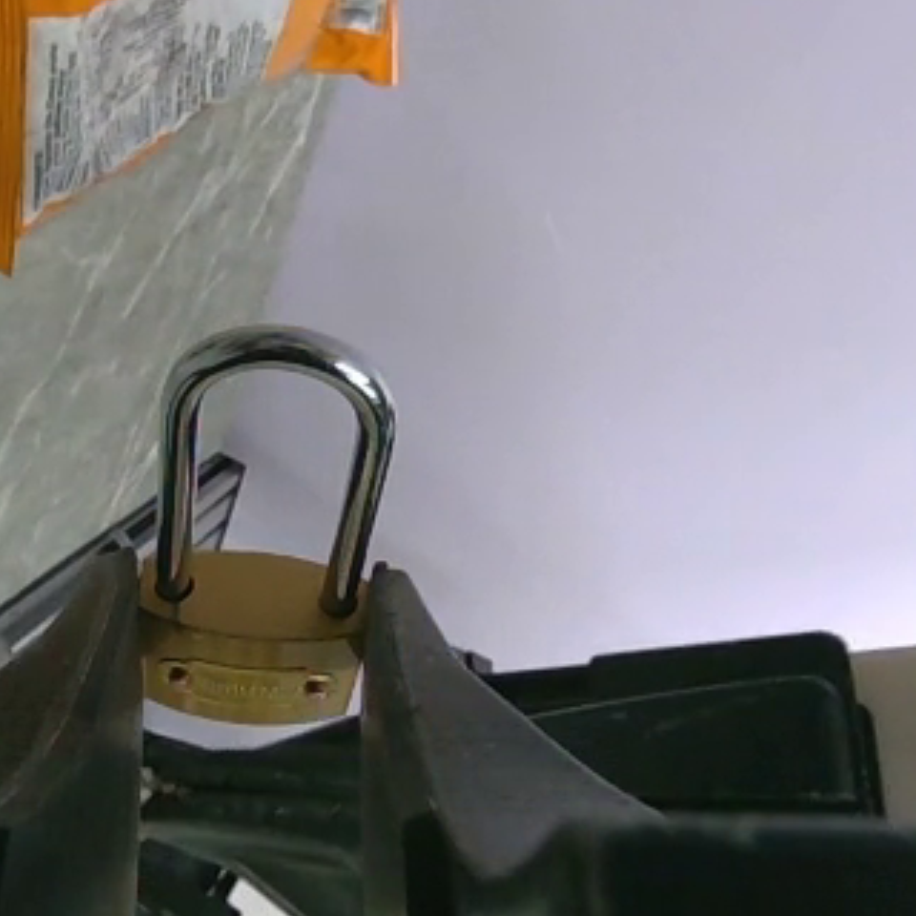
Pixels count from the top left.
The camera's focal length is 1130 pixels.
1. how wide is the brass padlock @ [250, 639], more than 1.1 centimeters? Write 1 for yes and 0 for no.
1
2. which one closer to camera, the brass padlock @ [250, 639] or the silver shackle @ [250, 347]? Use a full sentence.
When the brass padlock @ [250, 639] and the silver shackle @ [250, 347] are compared by distance to the camera, the closer is the silver shackle.
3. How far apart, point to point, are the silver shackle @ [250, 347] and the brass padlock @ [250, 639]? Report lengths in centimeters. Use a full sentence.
Between the silver shackle @ [250, 347] and the brass padlock @ [250, 639], the distance is 4.2 centimeters.
